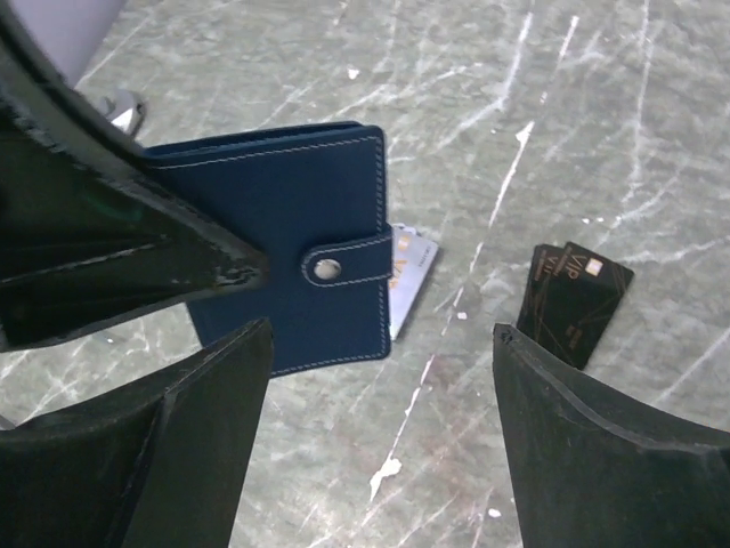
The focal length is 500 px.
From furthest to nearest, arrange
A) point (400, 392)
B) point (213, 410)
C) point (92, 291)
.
point (400, 392) > point (92, 291) > point (213, 410)

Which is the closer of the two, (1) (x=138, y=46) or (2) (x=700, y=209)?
(2) (x=700, y=209)

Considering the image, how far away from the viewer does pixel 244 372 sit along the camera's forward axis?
0.128 m

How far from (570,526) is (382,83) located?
1.458 feet

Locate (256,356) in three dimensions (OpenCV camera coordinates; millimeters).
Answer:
(-30, 23, 138)

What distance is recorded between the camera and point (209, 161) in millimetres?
159

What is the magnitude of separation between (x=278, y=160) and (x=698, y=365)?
322 millimetres

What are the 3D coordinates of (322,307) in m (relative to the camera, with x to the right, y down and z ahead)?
(-0.017, 0.014, 0.203)

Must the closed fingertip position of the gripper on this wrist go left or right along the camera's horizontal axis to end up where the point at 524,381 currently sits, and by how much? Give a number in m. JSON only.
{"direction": "right", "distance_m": 0.031}

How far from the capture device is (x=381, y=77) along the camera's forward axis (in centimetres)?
46.7

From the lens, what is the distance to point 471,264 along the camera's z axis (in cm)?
39.4

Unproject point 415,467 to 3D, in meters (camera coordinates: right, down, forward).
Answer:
(0.038, 0.144, 0.366)

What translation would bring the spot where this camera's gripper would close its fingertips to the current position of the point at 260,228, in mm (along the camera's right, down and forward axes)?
(-41, -34, 29)

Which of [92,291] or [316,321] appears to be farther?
[316,321]

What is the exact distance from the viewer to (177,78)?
0.543 meters

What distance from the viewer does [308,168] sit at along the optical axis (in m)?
0.171

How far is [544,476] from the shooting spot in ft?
0.305

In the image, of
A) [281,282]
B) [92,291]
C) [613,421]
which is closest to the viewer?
[613,421]

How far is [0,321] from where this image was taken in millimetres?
139

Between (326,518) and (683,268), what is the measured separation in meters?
0.324

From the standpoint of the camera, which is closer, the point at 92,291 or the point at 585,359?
the point at 92,291

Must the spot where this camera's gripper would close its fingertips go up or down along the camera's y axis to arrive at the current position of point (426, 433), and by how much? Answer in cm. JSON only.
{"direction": "down", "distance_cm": 10.2}

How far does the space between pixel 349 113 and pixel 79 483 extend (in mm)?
441

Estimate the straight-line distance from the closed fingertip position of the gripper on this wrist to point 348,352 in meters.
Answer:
0.071

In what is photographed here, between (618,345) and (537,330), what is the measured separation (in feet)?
0.190

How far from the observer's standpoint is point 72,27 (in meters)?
0.589

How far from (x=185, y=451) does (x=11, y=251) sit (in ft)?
0.289
